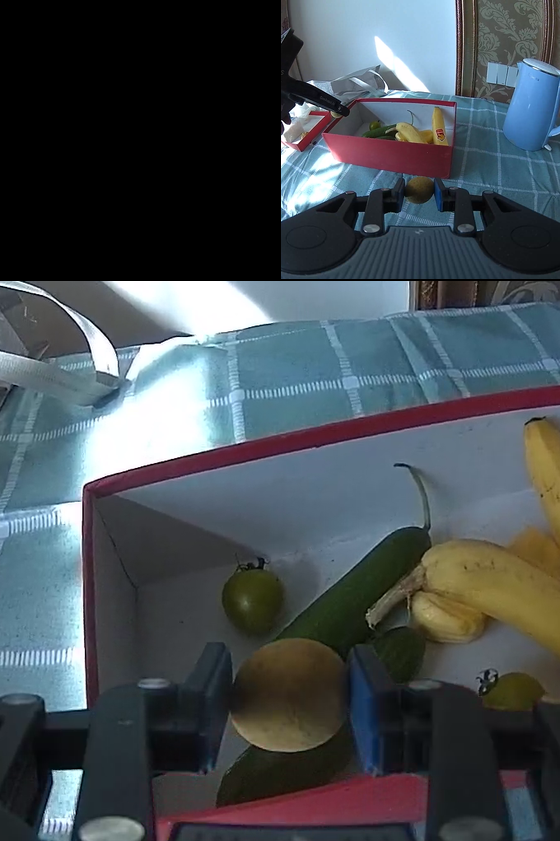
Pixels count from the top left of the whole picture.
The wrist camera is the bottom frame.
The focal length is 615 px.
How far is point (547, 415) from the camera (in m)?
0.339
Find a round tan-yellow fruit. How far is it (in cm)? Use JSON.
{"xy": [288, 696], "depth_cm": 13.4}
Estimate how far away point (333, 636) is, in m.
0.300
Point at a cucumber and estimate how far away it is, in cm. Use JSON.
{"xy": [354, 599], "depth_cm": 31.1}
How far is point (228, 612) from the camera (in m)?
0.328
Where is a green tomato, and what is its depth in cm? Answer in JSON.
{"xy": [253, 596], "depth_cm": 32.4}
